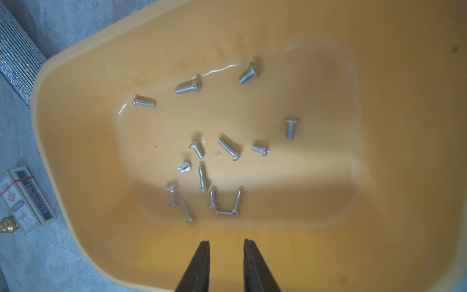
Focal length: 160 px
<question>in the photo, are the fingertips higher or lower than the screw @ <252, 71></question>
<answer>Lower</answer>
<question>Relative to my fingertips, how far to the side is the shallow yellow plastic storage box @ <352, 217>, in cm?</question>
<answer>10.1 right</answer>
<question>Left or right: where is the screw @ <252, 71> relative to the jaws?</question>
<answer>right</answer>
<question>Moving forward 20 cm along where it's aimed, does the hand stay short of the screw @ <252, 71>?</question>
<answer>No</answer>
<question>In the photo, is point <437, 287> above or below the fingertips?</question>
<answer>Below</answer>
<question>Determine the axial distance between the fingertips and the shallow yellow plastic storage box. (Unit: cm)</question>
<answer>3.6</answer>
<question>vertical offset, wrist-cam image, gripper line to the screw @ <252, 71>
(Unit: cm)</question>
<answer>8.5 up</answer>
